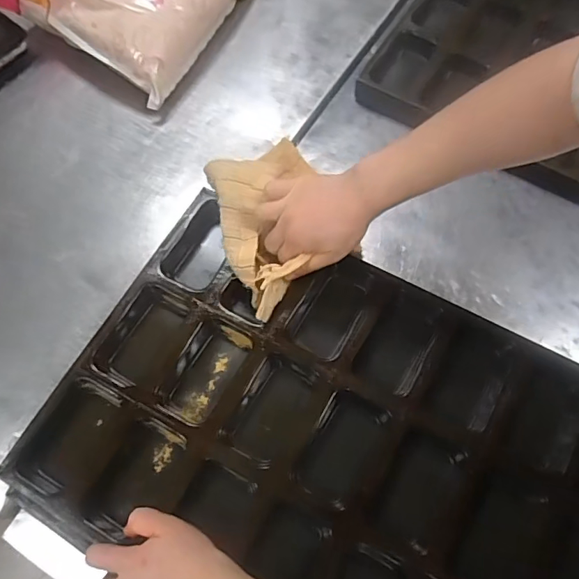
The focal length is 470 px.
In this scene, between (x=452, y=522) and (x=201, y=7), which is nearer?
(x=452, y=522)

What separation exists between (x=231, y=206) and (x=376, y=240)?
22.2cm

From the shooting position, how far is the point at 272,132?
0.749 meters

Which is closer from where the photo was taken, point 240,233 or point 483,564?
point 483,564

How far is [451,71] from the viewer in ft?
2.590

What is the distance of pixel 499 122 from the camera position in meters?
0.394

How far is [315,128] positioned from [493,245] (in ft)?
1.042

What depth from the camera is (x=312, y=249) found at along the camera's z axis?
496 mm

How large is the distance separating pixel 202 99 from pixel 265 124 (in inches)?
4.36

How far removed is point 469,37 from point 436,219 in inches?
13.27

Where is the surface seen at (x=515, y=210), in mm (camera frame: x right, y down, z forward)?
(319, -107, 675)

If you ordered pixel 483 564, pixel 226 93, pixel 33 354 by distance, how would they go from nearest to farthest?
1. pixel 483 564
2. pixel 33 354
3. pixel 226 93

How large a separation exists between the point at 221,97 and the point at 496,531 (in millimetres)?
703

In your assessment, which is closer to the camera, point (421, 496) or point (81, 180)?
point (421, 496)

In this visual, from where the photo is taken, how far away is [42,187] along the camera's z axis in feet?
2.325

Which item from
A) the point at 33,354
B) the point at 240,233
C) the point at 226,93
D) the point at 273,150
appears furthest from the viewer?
the point at 226,93

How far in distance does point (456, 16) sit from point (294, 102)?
0.306m

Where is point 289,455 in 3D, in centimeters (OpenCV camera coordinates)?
(0.1, 17.5, 47.4)

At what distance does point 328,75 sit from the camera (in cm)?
78.8

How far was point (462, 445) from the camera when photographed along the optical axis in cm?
47.2

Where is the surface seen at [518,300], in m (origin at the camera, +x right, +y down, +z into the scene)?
(0.302, 0.018, 0.615)

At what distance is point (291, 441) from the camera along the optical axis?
0.482 meters

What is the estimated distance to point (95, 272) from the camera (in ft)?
2.139
